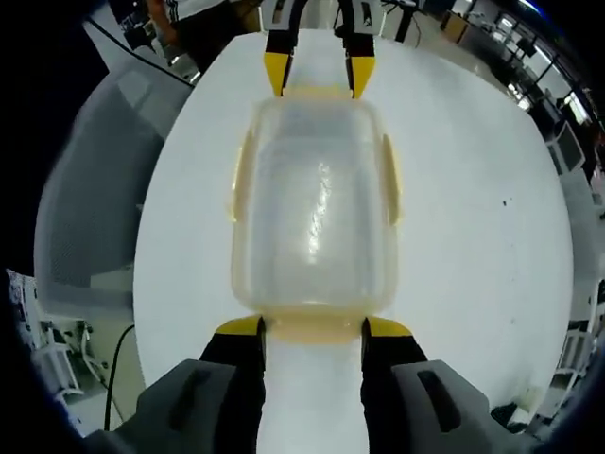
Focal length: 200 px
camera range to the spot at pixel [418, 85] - 27.8 centimeters
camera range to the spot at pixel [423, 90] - 27.4 centimeters
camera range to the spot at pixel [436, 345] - 18.0 centimeters
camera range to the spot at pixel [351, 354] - 18.2 centimeters
